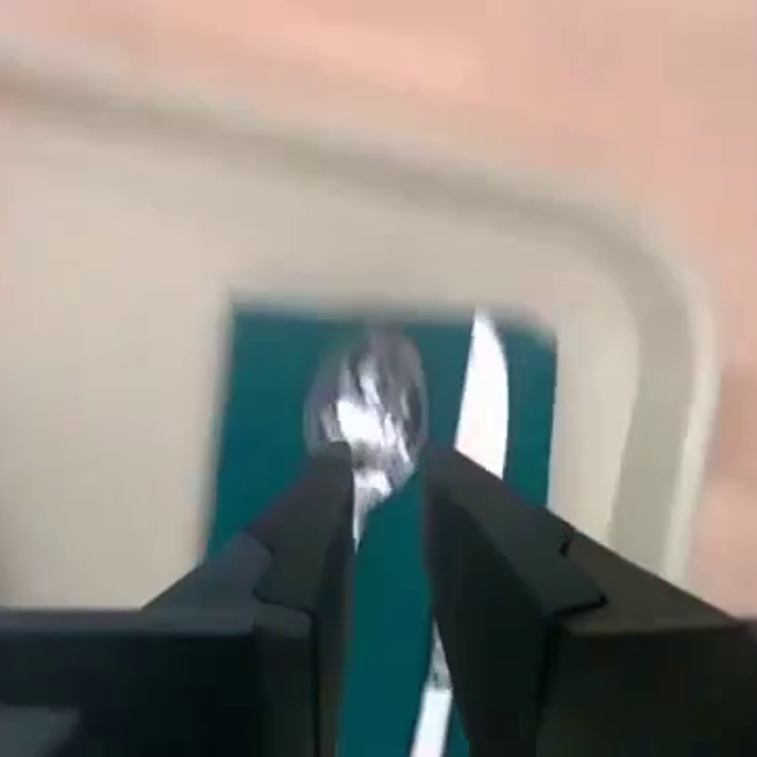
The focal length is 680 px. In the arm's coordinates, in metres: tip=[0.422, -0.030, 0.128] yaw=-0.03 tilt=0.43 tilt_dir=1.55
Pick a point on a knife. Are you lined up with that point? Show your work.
Knife: at (482, 417)
Spot straight below the gripper: (346, 451)
Offset right in the picture ≈ 0.049 m
Offset up in the picture ≈ 0.013 m
Picture right, in the arm's axes = (cos(yaw), sin(yaw)) = (cos(-0.03), sin(-0.03)) = (1.000, -0.030)
Picture up, in the arm's axes = (-sin(yaw), cos(yaw)) = (0.030, 1.000)
Move = offset right × picture right + offset up × picture up = 0.049 × (1.000, -0.030) + 0.013 × (0.030, 1.000) = (0.049, 0.012) m
New position = tip + move = (0.422, -0.030) + (0.049, 0.012) = (0.471, -0.018) m
Length of the move = √(0.049² + 0.012²) = 0.050 m
Lined up (within 0.02 m)? 0.050 ≥ 0.02, so no
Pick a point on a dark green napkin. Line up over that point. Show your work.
Dark green napkin: at (287, 339)
Spot straight below the gripper: (346, 451)
Offset right in the picture ≈ -0.022 m
Offset up in the picture ≈ 0.041 m
Picture right, in the arm's axes = (cos(yaw), sin(yaw)) = (cos(-0.03), sin(-0.03)) = (1.000, -0.030)
Picture up, in the arm's axes = (-sin(yaw), cos(yaw)) = (0.030, 1.000)
Move = offset right × picture right + offset up × picture up = -0.022 × (1.000, -0.030) + 0.041 × (0.030, 1.000) = (-0.021, 0.042) m
New position = tip + move = (0.422, -0.030) + (-0.021, 0.042) = (0.401, 0.012) m
Length of the move = √((-0.021)² + 0.042²) = 0.047 m
Already lined up (within 0.02 m)? 0.047 ≥ 0.02, so no
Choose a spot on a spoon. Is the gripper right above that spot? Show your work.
Spoon: at (366, 396)
Spot straight below the gripper: (346, 451)
Offset right in the picture ≈ 0.007 m
Offset up in the picture ≈ 0.020 m
Picture right, in the arm's axes = (cos(yaw), sin(yaw)) = (cos(-0.03), sin(-0.03)) = (1.000, -0.030)
Picture up, in the arm's axes = (-sin(yaw), cos(yaw)) = (0.030, 1.000)
Move = offset right × picture right + offset up × picture up = 0.007 × (1.000, -0.030) + 0.020 × (0.030, 1.000) = (0.008, 0.020) m
New position = tip + move = (0.422, -0.030) + (0.008, 0.020) = (0.430, -0.010) m
Length of the move = √(0.008² + 0.020²) = 0.022 m
Lined up (within 0.02 m)? 0.022 ≥ 0.02, so no
